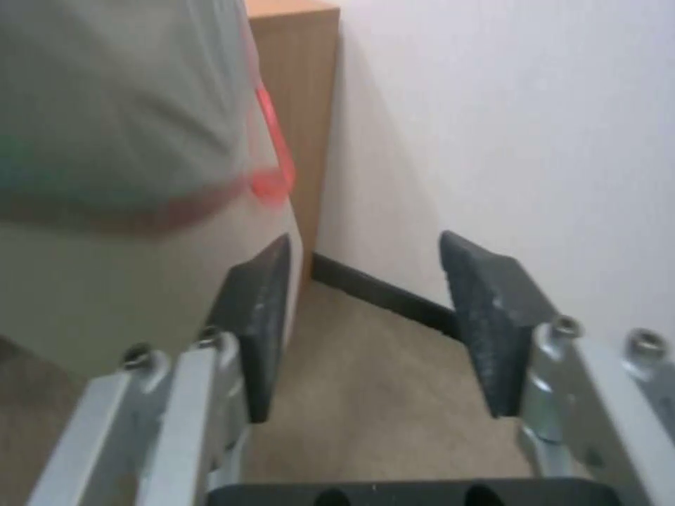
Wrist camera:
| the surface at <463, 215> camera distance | 66.0 centimeters |
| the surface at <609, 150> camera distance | 53.7 centimeters |
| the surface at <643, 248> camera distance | 57.7 centimeters |
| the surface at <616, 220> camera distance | 57.0 centimeters |
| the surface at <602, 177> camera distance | 55.4 centimeters |
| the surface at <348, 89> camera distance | 64.0 centimeters |
